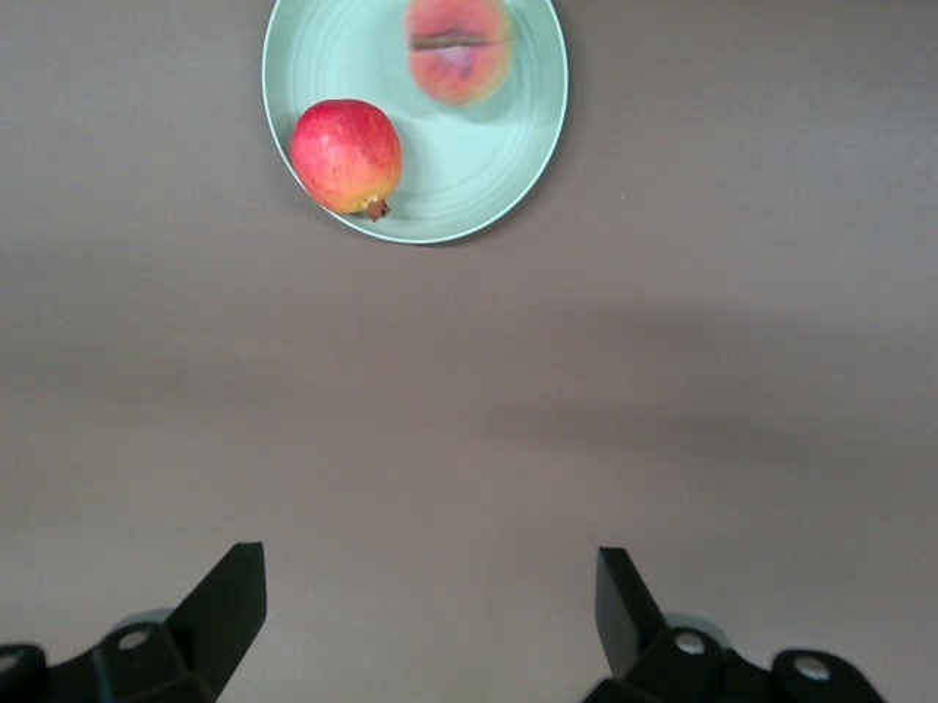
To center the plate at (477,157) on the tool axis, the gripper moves 1.7 cm to the right and 18.1 cm up.
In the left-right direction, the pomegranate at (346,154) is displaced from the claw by 7.2 cm to the left.
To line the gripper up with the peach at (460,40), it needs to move 0.5 cm to the right.
